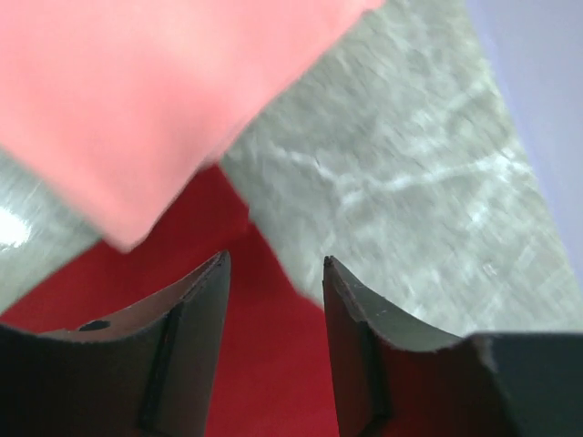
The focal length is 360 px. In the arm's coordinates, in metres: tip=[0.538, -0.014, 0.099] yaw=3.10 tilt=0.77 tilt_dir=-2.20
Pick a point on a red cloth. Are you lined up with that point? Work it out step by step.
Red cloth: pixel (274, 380)
Where the gripper would land, going straight down: (224, 222)
Gap right in the image ~ 0.034 m
Gap up in the image ~ -0.128 m
Image right, in the arm's axes = (cos(yaw), sin(yaw)) = (cos(3.10), sin(3.10)) = (-0.999, 0.042)
Image up, in the arm's axes = (-sin(yaw), cos(yaw)) = (-0.042, -0.999)
Move = gap right * image right + gap up * image up = 0.034 * (-0.999, 0.042) + (-0.128) * (-0.042, -0.999) = (-0.029, 0.129) m
New position = tip + move = (0.538, -0.014) + (-0.029, 0.129) = (0.509, 0.115) m
Length of the move = sqrt((-0.029)**2 + 0.129**2) = 0.132 m
Lined up (within 0.02 m)? 0.132 >= 0.02, so no
